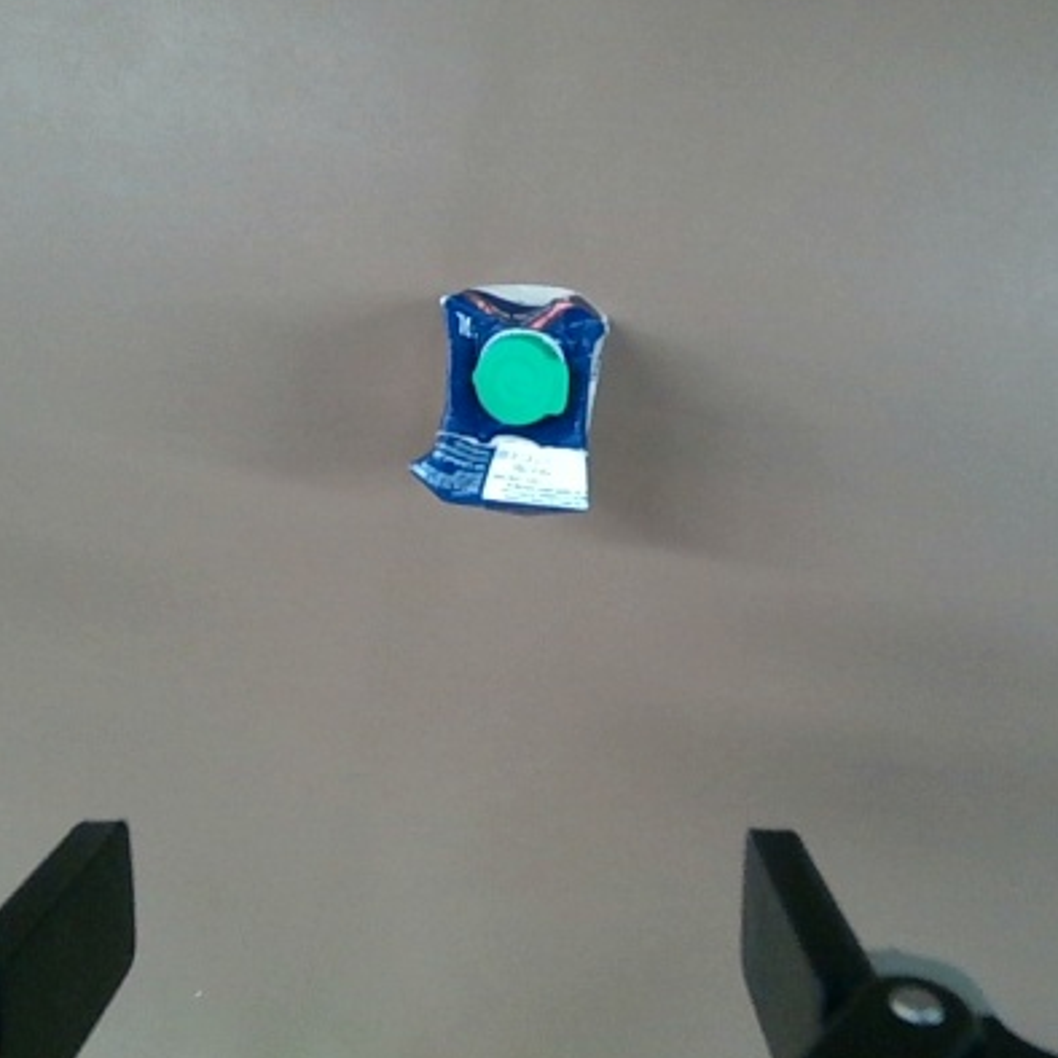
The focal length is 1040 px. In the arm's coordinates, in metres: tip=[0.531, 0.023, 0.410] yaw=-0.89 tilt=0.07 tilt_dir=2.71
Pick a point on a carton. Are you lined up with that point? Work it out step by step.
Carton: at (516, 401)
Spot straight below the gripper: (537, 475)
Error right in the image ≈ 0.001 m
Error up in the image ≈ 0.055 m
Image right, in the arm's axes = (cos(yaw), sin(yaw)) = (cos(-0.89), sin(-0.89)) = (0.629, -0.777)
Image up, in the arm's axes = (-sin(yaw), cos(yaw)) = (0.777, 0.629)
Move = error right × image right + error up × image up = 0.001 × (0.629, -0.777) + 0.055 × (0.777, 0.629) = (0.043, 0.034) m
New position = tip + move = (0.531, 0.023) + (0.043, 0.034) = (0.574, 0.057) m
Length of the move = √(0.043² + 0.034²) = 0.055 m
Lined up (within 0.02 m)? 0.055 ≥ 0.02, so no
